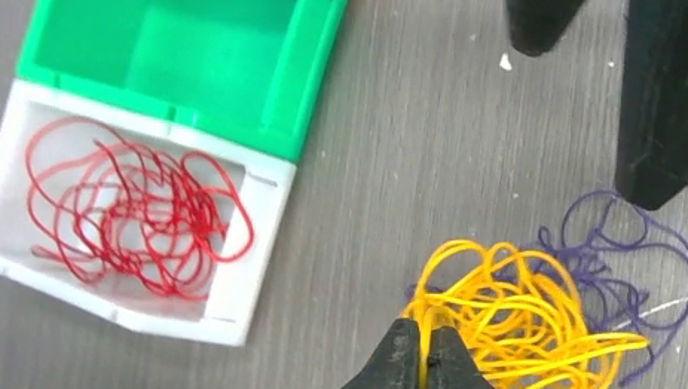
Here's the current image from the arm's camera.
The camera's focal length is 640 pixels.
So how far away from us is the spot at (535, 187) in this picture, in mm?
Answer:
377
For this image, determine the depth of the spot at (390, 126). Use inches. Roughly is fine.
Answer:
17
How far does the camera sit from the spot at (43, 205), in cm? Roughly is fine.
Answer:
47
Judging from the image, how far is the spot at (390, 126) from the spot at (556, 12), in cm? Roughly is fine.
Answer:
23
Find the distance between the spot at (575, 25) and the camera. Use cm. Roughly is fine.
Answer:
38
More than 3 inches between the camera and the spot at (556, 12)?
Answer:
yes
